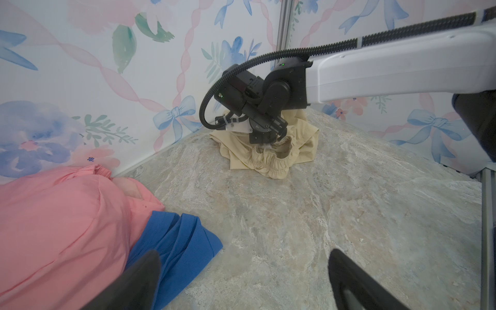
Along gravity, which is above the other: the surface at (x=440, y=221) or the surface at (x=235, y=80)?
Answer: The surface at (x=235, y=80).
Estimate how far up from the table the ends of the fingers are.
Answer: 265 millimetres.
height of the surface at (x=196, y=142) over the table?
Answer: 0 millimetres.
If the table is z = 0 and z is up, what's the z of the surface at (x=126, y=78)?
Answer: 196 millimetres.
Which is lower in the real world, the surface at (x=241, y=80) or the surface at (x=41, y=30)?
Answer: The surface at (x=241, y=80).
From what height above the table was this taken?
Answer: 368 millimetres.
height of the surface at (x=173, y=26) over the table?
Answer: 272 millimetres.
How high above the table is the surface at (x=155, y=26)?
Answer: 277 millimetres.
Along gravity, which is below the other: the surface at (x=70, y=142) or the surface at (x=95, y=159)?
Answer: The surface at (x=95, y=159).
